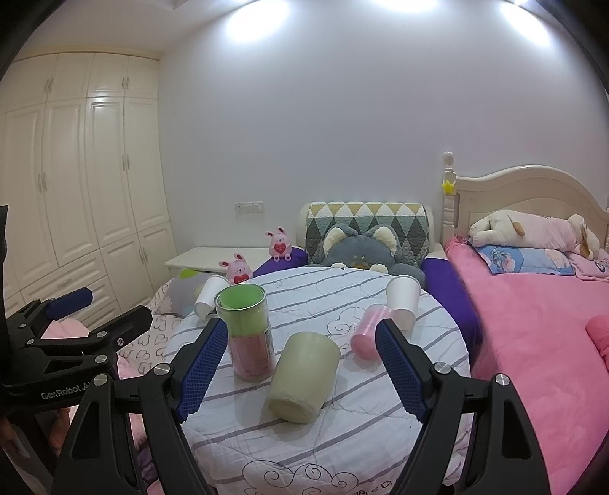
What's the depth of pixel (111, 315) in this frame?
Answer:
Roughly 1.399 meters.
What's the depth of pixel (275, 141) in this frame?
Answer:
Roughly 1.350 meters.
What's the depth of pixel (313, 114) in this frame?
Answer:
Roughly 1.196 meters.
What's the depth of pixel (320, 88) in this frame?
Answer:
Roughly 1.113 meters.
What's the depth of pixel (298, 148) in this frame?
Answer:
Roughly 1.317 meters.
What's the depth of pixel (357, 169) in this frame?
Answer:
Roughly 1.244 meters.
